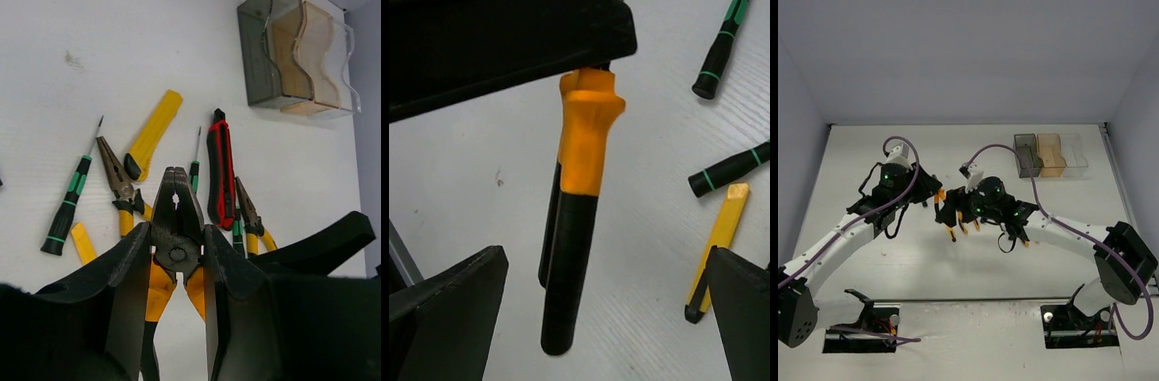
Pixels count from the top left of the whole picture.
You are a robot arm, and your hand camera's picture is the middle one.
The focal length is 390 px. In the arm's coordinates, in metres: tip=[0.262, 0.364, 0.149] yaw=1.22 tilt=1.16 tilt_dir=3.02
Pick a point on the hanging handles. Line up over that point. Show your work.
Hanging handles: pixel (579, 184)
Going straight down, the gripper lands at: (604, 255)
Error right in the image ≈ 0.013 m (as if seen from straight overhead; perspective puts the point's pixel left of the landing spot)
Error up in the image ≈ 0.017 m
Image right, in the arm's axes = (cos(yaw), sin(yaw)) = (cos(1.22), sin(1.22)) = (0.344, 0.939)
Image up, in the arm's axes = (-sin(yaw), cos(yaw)) = (-0.939, 0.344)
Move = error right × image right + error up × image up = 0.013 × (0.344, 0.939) + 0.017 × (-0.939, 0.344) = (-0.011, 0.018) m
Target = tip + move = (0.262, 0.364) + (-0.011, 0.018) = (0.251, 0.382) m
Distance to move = √((-0.011)² + 0.018²) = 0.021 m
Already lined up (within 0.02 m)? 0.021 ≥ 0.02, so no
